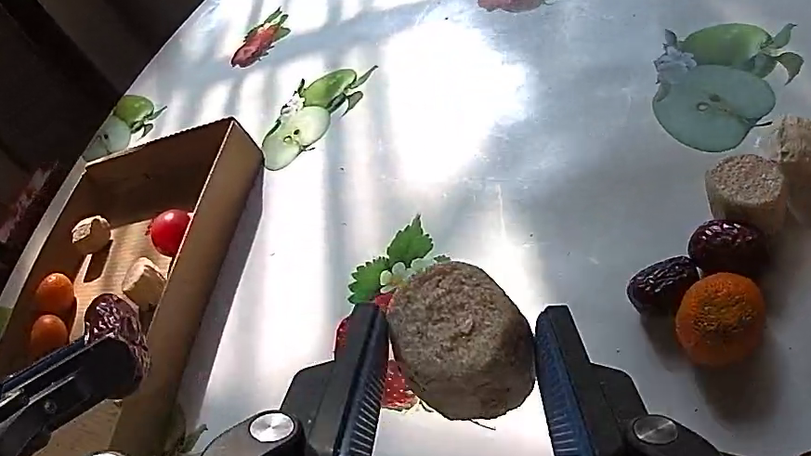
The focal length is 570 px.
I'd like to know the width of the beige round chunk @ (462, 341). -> approx. 0.027 m
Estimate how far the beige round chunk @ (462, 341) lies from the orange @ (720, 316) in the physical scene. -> approx. 0.099 m
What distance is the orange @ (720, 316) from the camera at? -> approx. 0.164 m
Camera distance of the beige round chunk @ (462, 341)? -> approx. 0.112 m
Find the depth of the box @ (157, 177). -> approx. 0.410 m
